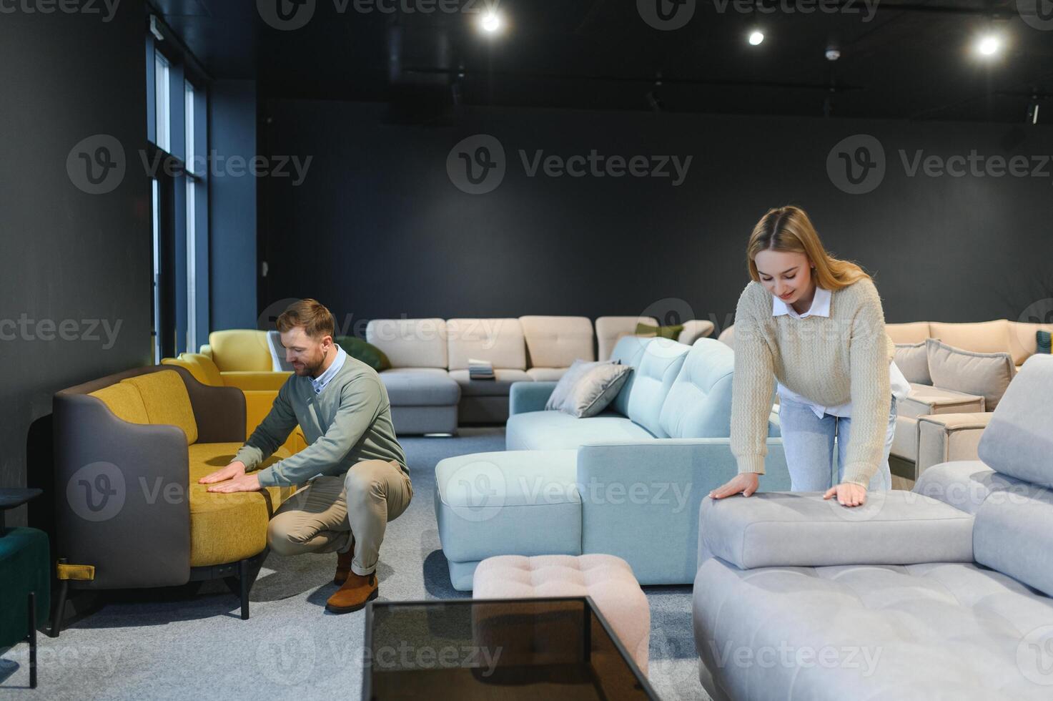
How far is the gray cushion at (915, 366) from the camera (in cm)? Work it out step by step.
Edge pixels: (923, 341), (923, 384)
Physical span: about 27.0 cm
Span in pixels = 384 - 341 = 43 px
Focal length: about 820 px
Distance from the camera = focal length * physical span / span in pixels = 820 * 27.0 / 43 = 514.9 cm
